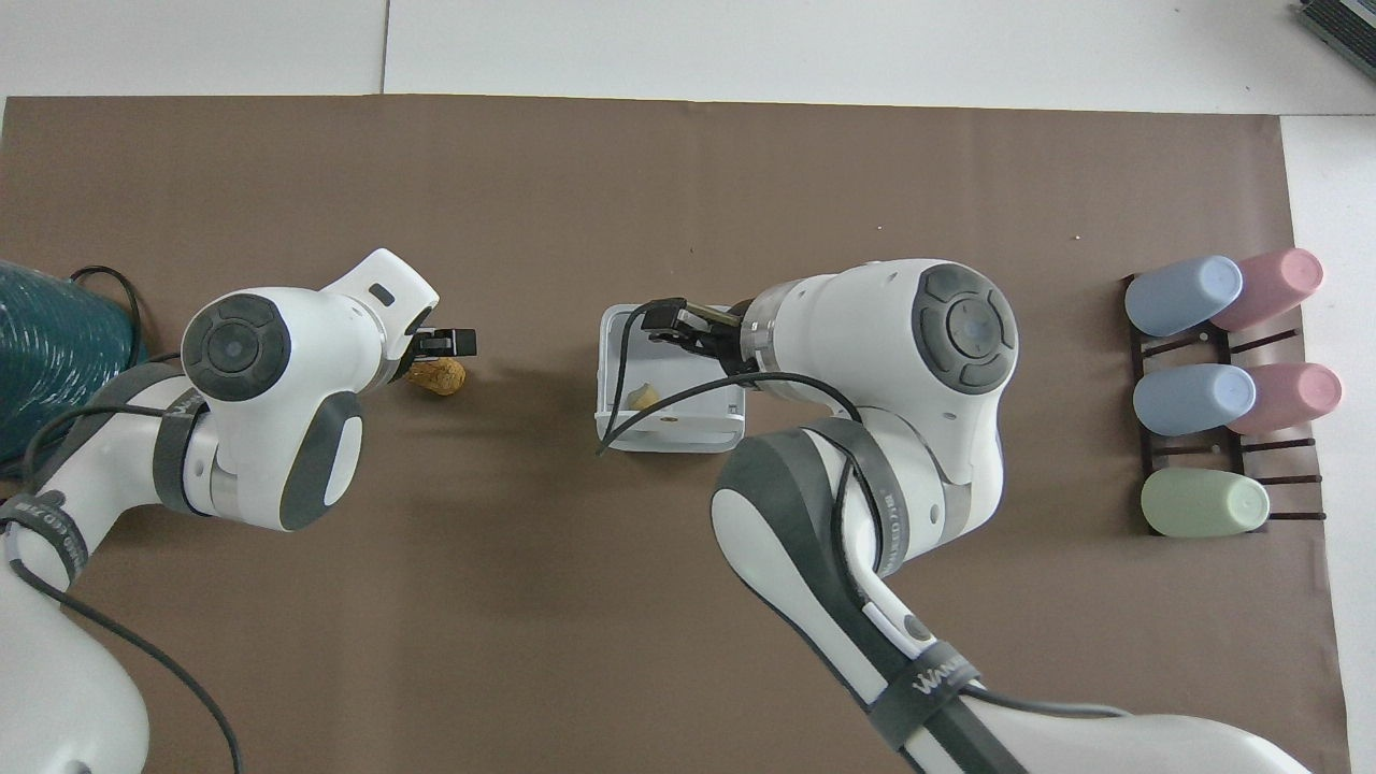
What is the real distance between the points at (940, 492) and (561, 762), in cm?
61.1
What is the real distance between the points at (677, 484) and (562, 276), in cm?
28.6
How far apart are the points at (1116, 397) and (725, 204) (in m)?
0.525
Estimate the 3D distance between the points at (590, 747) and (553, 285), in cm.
53.3
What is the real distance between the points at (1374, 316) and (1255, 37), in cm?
38.7
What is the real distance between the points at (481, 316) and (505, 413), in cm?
12.2
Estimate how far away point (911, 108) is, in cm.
93.1
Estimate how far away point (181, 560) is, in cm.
84.3
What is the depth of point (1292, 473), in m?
0.848
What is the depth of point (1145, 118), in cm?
93.2
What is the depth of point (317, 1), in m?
0.946
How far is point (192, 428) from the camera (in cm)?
52.0
